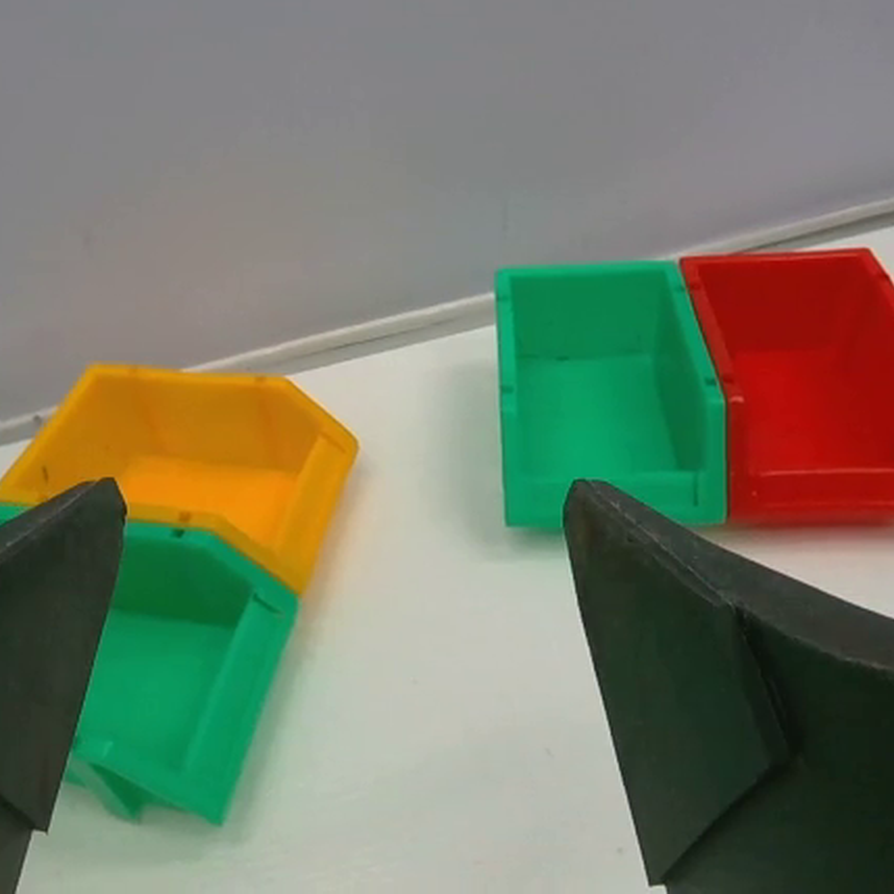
### Where does the yellow bin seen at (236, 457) sit laterally compared with the fingertips? Answer in a sentence.
My estimate is 8.6 cm to the left.

### How far is it, along the gripper's heading, from the fingertips to the yellow bin? Answer in a sentence.
I'd say 23.6 cm.

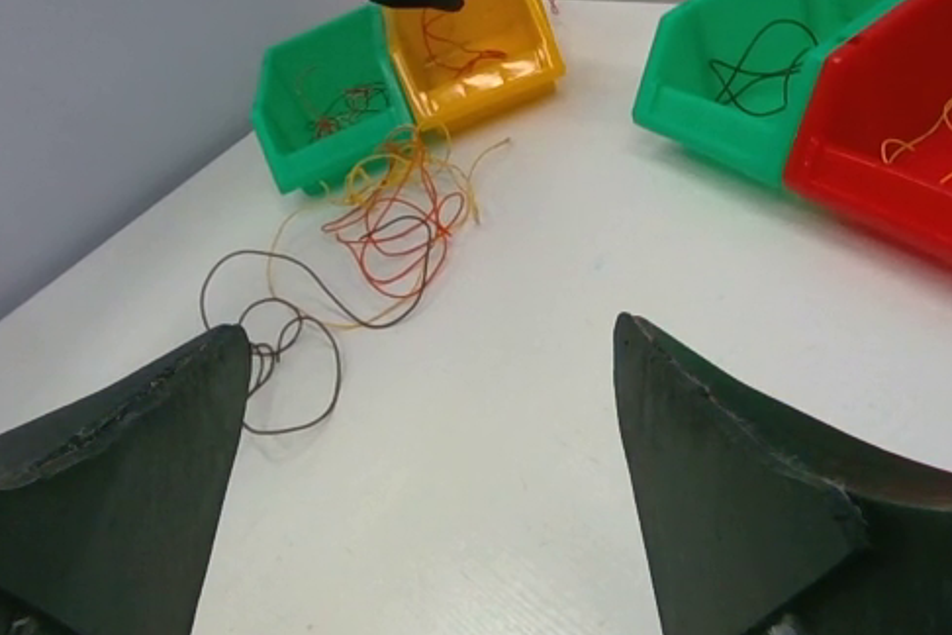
### Where does the glossy plastic red bin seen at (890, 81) sit laterally compared with the fingertips? Answer in a sentence.
My estimate is 22.6 cm to the right.

### How far is it, along the gripper's heading, from the fingertips to the glossy plastic red bin? Answer in a sentence.
I'd say 22.9 cm.

